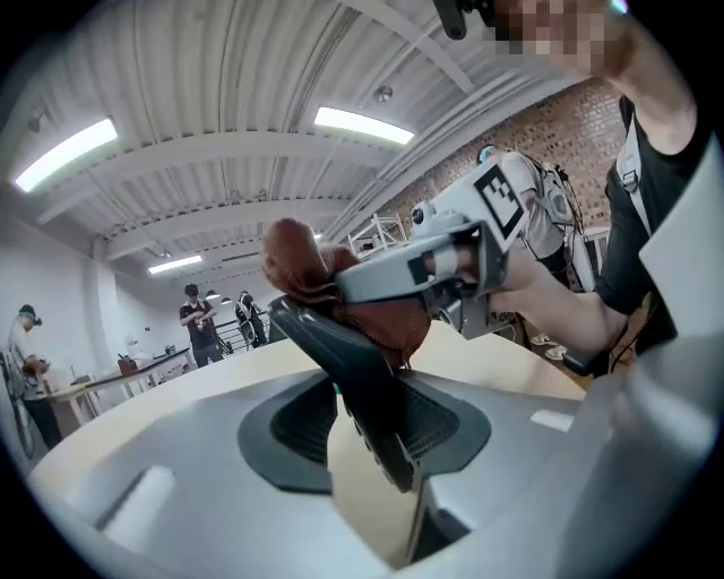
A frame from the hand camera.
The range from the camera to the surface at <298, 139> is 70 inches.
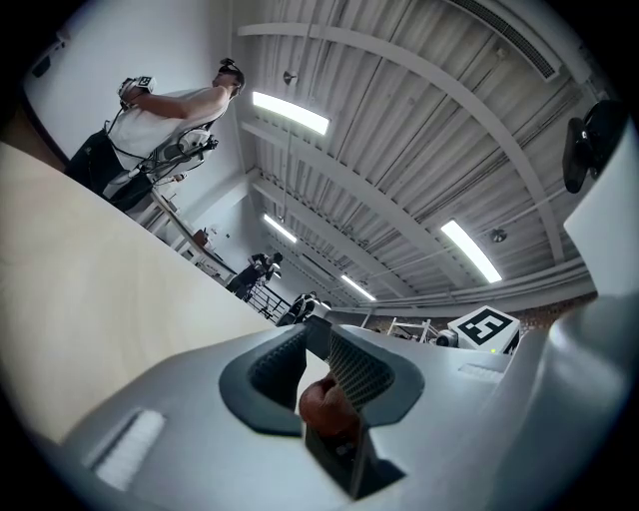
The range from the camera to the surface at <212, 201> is 118 inches.
